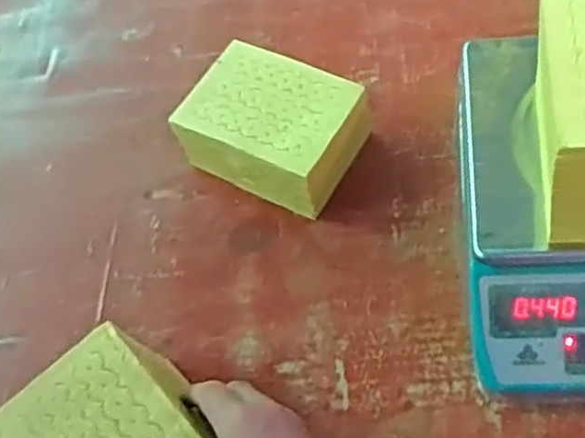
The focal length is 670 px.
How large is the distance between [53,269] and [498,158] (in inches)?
17.91

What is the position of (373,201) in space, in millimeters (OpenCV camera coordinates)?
(83, -19, 670)

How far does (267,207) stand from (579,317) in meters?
0.327

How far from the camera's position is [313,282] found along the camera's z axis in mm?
649

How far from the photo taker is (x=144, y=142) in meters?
0.759

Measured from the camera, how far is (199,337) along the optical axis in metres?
0.646

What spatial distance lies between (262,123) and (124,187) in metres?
0.180

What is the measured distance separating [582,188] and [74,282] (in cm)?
49.7

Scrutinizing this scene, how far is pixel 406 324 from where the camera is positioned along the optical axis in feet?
1.985

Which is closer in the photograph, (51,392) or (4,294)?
(51,392)

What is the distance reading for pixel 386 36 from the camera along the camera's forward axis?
76.1cm

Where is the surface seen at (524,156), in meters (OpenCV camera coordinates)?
(0.203, -0.054, 0.556)

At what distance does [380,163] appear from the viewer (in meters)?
0.687

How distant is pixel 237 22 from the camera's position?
82.2cm

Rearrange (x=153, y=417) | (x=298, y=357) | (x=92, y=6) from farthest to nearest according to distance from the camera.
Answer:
1. (x=92, y=6)
2. (x=298, y=357)
3. (x=153, y=417)

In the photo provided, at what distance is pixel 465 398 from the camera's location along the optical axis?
0.560m

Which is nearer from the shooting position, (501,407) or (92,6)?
(501,407)

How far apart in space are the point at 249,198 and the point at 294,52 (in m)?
0.196

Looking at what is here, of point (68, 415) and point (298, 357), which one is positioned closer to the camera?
point (68, 415)

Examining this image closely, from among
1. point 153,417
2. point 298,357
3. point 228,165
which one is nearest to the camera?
point 153,417

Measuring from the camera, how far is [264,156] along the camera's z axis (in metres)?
0.624

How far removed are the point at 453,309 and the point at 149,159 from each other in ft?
1.184

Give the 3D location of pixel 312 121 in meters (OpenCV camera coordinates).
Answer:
(0.021, -0.093, 0.638)
